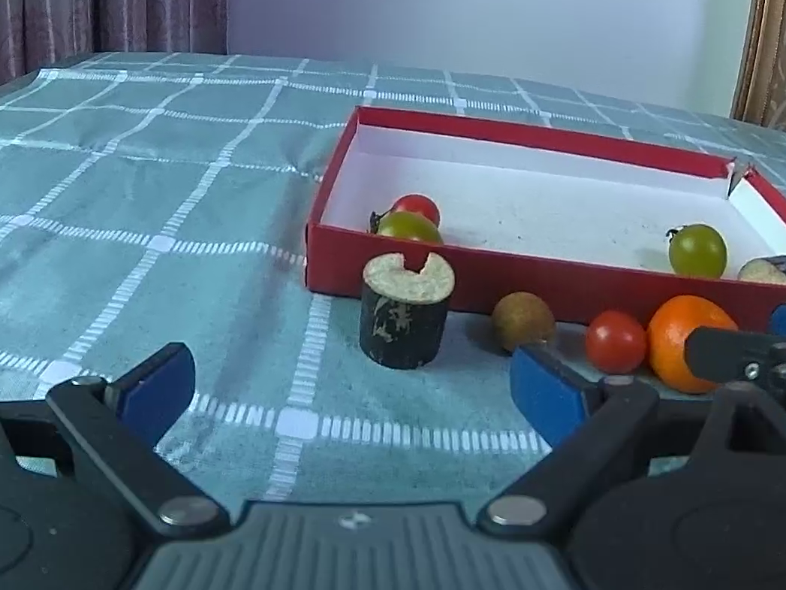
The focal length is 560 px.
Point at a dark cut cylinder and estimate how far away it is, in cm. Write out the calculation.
Pixel: (405, 307)
Edge pixels: (403, 369), (409, 270)
Size in the image = √((409 - 403)² + (369 - 270)²) = 99 px
Actual size ≈ 3.8 cm
Depth = focal length · actual size / size in the image = 560 · 3.8 / 99 = 21.5 cm
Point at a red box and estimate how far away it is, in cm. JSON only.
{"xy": [558, 215], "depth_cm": 33.5}
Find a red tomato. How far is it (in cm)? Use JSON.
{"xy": [617, 343], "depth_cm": 20.5}
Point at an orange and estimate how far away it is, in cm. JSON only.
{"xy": [684, 313], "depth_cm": 20.0}
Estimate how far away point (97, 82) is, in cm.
55.3
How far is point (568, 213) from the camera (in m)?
0.339
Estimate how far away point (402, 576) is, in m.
0.051
